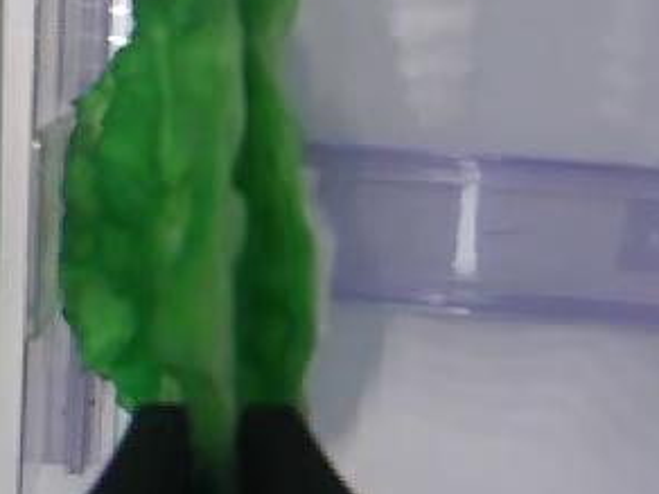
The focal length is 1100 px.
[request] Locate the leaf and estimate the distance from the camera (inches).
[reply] (192, 258), 4.6 in
